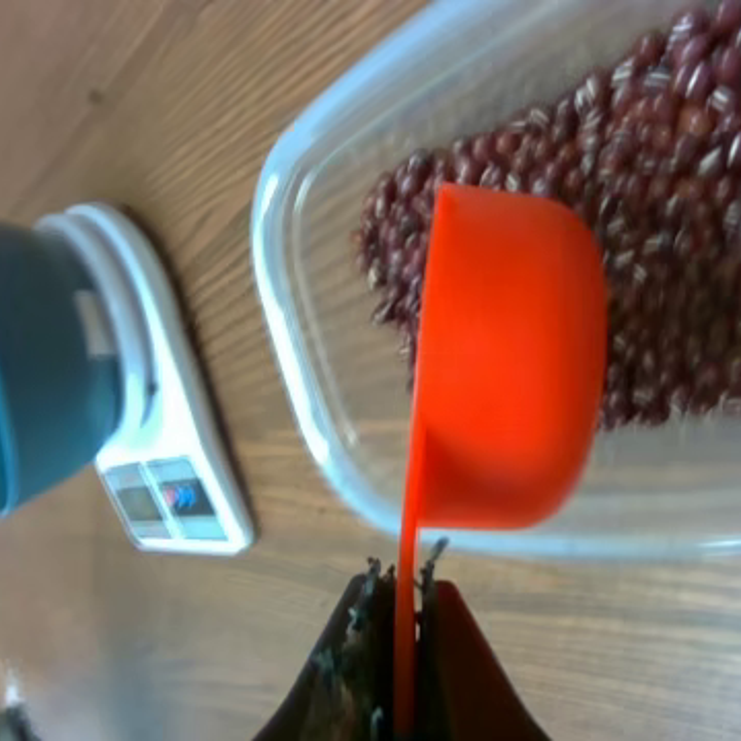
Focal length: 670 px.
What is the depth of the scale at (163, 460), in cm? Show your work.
True size ≈ 21.8 cm
Edge pixels: (79, 206), (192, 553)
Apparent size = √((192 - 79)² + (553 - 206)²) = 365 px
Distance from the camera = focal length · true size / apparent size = 670 · 21.8 / 365 = 40.0 cm
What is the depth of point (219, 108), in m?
0.31
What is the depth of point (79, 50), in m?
0.40
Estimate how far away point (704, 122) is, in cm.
14.2
